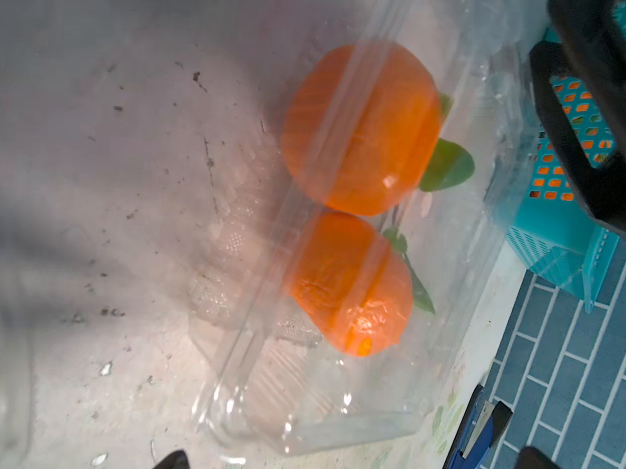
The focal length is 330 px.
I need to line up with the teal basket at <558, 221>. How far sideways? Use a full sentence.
Centering the tool tip on the teal basket at <558, 221> calls for a sideways translation of 17.6 centimetres to the right.

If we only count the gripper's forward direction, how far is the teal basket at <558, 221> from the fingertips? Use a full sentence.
The axial distance from the jaws to the teal basket at <558, 221> is 20.6 centimetres.

